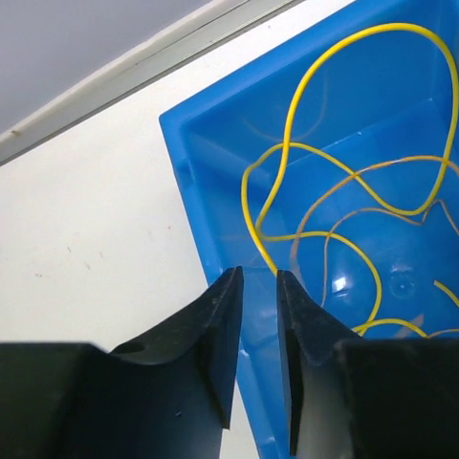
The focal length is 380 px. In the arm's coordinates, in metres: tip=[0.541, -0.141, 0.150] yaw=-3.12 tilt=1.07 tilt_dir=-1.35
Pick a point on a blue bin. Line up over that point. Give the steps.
Blue bin: at (376, 104)
Where the gripper would land: (258, 275)
Gap right in the image: about 0.042 m
Gap up in the image: about 0.105 m
Image right, in the arm's axes = (cos(yaw), sin(yaw)) = (cos(-3.12), sin(-3.12)) = (-1.000, -0.022)
Image up, in the arm's axes = (-sin(yaw), cos(yaw)) = (0.022, -1.000)
Move = gap right * image right + gap up * image up = 0.042 * (-1.000, -0.022) + 0.105 * (0.022, -1.000) = (-0.040, -0.106) m
New position = tip + move = (0.541, -0.141) + (-0.040, -0.106) = (0.501, -0.247) m
Length of the move = sqrt((-0.040)^2 + (-0.106)^2) = 0.113 m
Lined up to begin with (within 0.02 m)? 0.113 >= 0.02, so no
